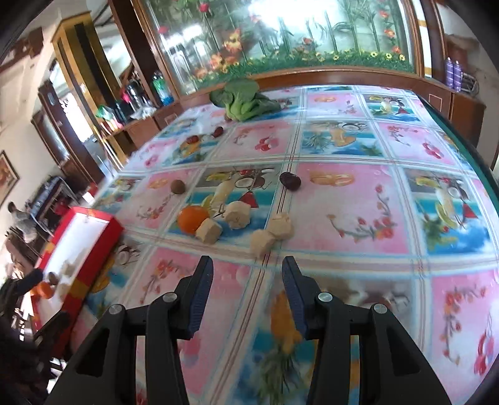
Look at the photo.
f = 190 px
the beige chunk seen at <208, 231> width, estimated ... 0.9in
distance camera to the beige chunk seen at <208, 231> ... 7.2in
